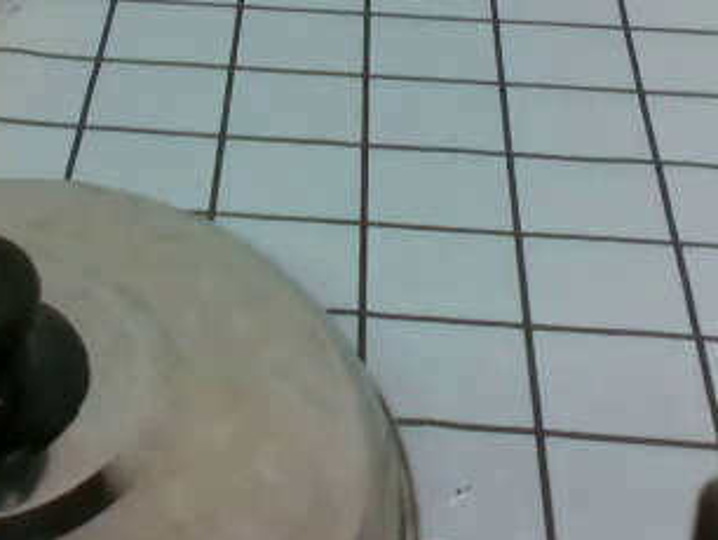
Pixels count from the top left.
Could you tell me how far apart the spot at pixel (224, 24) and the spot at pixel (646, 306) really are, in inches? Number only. 7.6
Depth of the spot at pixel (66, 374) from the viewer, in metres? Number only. 0.333
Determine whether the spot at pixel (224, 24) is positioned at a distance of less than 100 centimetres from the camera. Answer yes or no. Yes.
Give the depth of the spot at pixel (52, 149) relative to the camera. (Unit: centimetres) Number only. 47.3
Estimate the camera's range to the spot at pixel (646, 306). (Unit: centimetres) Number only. 44.8
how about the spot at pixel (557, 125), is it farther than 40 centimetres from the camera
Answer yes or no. Yes.
